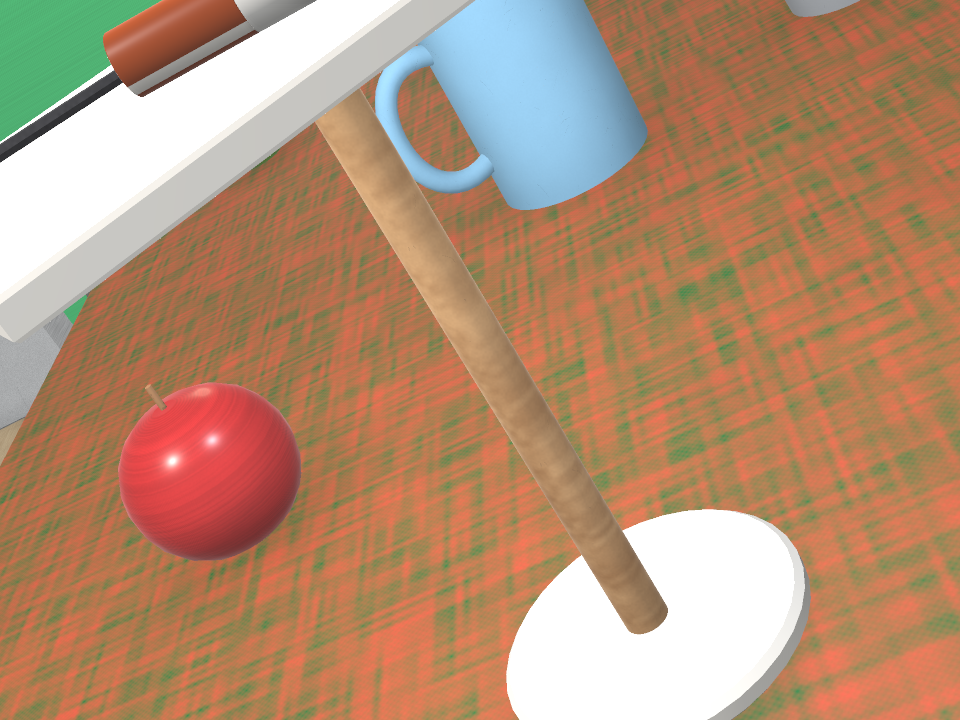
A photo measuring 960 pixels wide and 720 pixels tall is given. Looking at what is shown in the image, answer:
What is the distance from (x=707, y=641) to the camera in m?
0.359

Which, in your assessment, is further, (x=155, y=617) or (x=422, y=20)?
(x=155, y=617)

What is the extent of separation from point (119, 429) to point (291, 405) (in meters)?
0.121

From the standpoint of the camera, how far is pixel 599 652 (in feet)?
1.234

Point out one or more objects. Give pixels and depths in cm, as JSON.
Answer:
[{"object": "mug", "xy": [522, 101], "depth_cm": 62.8}]

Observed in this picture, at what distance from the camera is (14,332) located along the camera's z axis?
22.1cm

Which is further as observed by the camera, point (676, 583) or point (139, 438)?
point (139, 438)

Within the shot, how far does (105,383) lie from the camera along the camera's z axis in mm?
757

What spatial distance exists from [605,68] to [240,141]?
42.9 centimetres

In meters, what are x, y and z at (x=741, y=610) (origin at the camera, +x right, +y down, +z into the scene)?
(0.066, 0.063, 0.362)

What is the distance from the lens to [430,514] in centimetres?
49.0

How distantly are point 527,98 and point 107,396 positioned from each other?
27.4 centimetres

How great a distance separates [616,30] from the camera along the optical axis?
81.3cm

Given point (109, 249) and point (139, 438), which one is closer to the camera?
point (109, 249)

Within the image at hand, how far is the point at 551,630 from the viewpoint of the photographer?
393 mm

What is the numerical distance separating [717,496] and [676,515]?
18mm

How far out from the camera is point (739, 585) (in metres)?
0.370

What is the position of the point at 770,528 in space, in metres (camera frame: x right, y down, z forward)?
(0.077, 0.045, 0.383)
